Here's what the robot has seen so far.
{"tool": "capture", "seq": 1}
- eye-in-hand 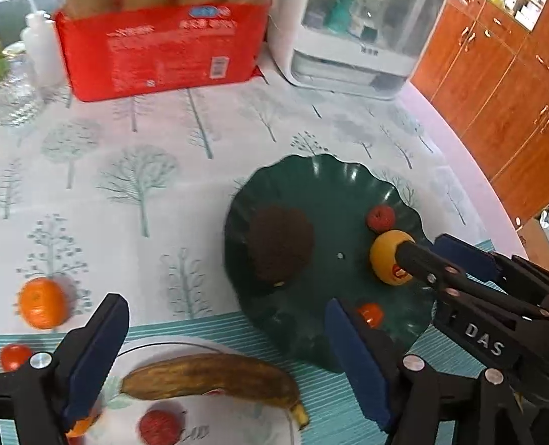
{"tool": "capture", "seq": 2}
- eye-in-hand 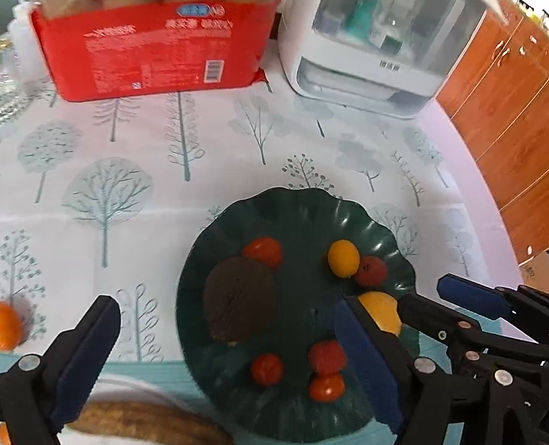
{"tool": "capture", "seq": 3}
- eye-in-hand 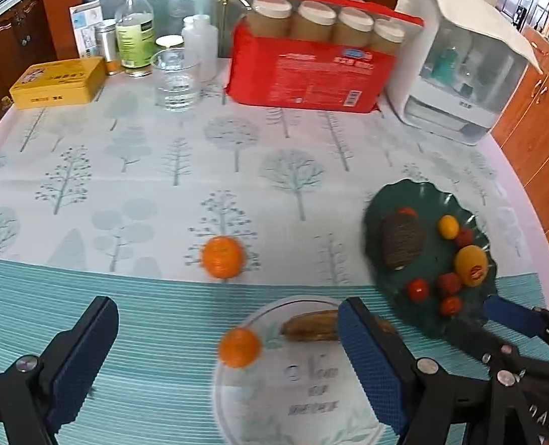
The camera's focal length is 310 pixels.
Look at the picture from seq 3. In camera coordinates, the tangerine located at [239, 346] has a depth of 27 cm.
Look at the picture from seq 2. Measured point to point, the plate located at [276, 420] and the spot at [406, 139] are 43 cm apart.
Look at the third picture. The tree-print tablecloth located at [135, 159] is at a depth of 40 cm.
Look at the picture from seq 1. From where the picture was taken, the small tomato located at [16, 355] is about 17 cm away.
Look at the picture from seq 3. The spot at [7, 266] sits 27 cm from the camera.
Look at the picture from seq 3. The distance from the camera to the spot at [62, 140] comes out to 40 cm.
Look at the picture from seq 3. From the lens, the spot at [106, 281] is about 30 cm away.
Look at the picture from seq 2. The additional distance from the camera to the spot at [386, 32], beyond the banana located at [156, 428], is 16 cm.
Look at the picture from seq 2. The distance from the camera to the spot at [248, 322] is 22 cm.
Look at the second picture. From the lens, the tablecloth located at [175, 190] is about 31 cm away.
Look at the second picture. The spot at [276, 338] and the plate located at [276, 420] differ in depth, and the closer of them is the plate located at [276, 420].
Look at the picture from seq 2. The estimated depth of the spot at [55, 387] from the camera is 6 cm.
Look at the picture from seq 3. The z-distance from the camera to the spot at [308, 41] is 40 cm.
